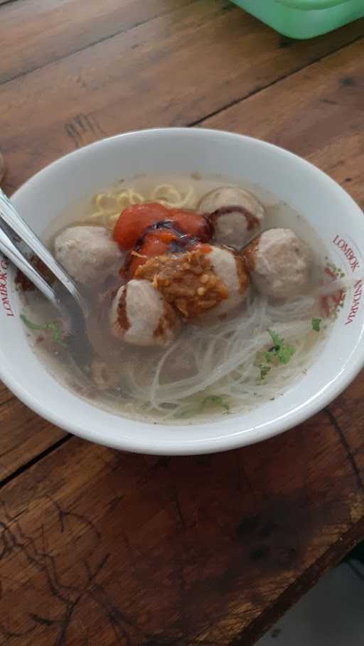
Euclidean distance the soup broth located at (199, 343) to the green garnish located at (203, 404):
3.8 cm
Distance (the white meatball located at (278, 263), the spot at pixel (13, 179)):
18.9 cm
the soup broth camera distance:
45.7 cm
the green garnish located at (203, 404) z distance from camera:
43.2 cm
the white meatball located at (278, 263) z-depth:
45.4 cm
